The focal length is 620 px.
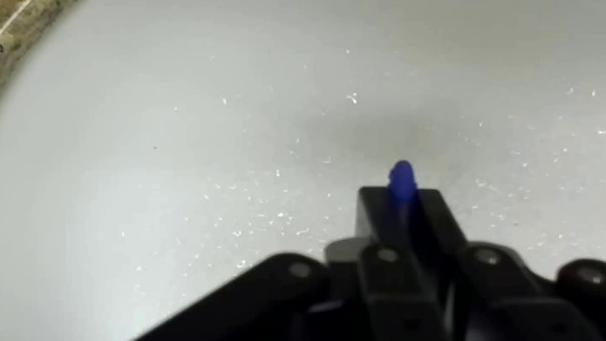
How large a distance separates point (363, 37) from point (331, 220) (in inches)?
3.10

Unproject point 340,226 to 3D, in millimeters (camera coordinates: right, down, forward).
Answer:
(16, 24, 265)

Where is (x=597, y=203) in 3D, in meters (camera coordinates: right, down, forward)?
(0.119, 0.013, 0.253)

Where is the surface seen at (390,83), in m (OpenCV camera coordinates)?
(0.037, -0.037, 0.264)

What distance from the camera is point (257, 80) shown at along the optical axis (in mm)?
264

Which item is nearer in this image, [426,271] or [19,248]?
[426,271]

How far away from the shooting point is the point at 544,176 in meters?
0.257

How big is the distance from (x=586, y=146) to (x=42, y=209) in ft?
0.759

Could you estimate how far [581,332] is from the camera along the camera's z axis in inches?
3.87

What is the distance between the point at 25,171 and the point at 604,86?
9.64 inches

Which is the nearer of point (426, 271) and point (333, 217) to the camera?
point (426, 271)

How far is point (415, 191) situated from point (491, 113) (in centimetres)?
11.1

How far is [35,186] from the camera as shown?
0.270 m

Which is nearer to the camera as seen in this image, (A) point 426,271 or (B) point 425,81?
(A) point 426,271

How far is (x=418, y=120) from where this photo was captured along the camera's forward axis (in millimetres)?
264

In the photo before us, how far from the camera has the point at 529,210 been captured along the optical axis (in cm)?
25.7

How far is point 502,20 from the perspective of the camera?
255 mm

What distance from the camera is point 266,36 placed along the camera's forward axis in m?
0.260

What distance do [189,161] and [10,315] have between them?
0.105 m

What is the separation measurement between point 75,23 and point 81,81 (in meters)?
0.024

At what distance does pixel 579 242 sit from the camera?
0.254 m
